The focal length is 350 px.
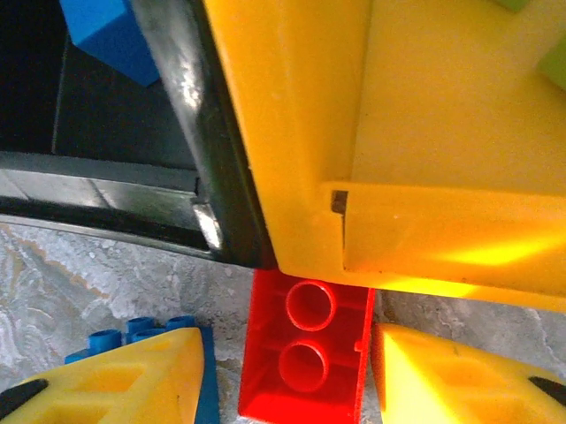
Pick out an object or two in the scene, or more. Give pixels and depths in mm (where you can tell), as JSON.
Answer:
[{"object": "upside-down red brick", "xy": [308, 353], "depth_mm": 96}, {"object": "blue brick", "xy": [133, 337]}]

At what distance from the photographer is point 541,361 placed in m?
0.094

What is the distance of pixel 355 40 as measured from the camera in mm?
83

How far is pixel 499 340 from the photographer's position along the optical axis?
96mm

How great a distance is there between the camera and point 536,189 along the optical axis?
92 millimetres

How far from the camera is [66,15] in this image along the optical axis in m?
0.100

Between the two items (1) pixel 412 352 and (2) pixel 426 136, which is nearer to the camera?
(1) pixel 412 352

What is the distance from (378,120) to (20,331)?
0.165m

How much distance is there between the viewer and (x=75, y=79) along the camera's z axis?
139 millimetres

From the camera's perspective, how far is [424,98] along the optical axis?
10.0 centimetres

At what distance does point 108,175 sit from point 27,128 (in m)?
0.079

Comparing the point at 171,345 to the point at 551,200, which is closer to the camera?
the point at 551,200

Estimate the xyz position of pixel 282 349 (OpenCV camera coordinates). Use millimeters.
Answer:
(0, 38, 96)

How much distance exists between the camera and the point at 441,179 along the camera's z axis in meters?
0.098

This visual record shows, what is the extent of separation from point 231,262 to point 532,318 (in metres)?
0.084

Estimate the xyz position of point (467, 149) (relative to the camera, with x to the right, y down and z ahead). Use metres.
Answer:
(0.052, -0.018, 0.097)

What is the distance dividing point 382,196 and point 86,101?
130 millimetres

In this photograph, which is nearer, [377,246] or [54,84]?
[377,246]
